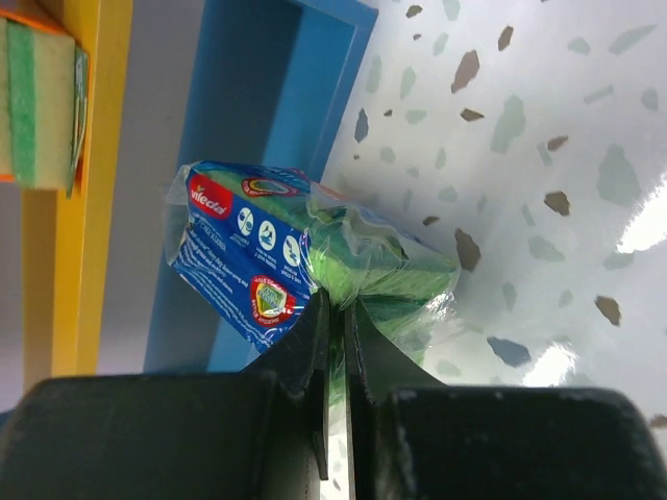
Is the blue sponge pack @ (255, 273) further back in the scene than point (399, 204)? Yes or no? No
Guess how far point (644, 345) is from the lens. It's 15.9 cm away.
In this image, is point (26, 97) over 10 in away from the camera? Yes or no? No
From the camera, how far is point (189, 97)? Somewhere near 39.7 cm.
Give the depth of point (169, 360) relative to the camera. It's roughly 49.0 cm from the lens.
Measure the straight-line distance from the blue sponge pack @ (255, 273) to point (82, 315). It comes to 13.3 cm.
